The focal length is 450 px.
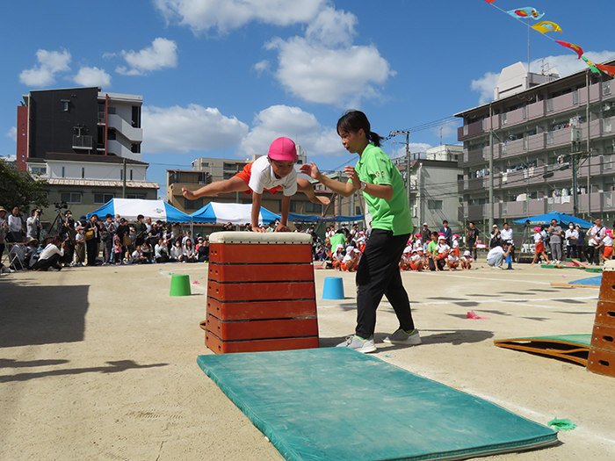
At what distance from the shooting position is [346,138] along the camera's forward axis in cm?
421

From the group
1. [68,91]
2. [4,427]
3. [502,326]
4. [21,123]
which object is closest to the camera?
[4,427]

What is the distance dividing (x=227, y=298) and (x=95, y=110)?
62283mm

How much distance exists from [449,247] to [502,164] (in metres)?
30.4

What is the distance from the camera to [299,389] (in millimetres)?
2766

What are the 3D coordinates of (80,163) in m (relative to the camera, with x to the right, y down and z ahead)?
(-26.23, -7.71, 51.97)

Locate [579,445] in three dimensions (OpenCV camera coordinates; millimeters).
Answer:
(1277, 1011, 2113)

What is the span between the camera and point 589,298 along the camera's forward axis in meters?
8.15

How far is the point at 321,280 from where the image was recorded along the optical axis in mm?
12172

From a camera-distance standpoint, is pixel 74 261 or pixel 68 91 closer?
pixel 74 261

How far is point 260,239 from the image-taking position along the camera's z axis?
384 centimetres

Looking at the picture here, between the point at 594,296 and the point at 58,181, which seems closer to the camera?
the point at 594,296

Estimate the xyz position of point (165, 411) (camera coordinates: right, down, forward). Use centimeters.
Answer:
(-78, 100, 248)

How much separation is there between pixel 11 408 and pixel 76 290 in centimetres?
693

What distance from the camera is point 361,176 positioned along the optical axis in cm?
411

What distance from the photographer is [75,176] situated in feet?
170

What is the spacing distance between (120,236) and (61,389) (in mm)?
16759

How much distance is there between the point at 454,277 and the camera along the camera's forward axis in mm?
13141

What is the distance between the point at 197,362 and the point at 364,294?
5.00 feet

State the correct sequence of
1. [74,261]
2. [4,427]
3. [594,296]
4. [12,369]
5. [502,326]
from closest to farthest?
[4,427] < [12,369] < [502,326] < [594,296] < [74,261]

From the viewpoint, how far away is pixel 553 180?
38.3 metres

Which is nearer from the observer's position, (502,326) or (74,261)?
(502,326)

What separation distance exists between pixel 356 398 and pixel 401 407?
28cm
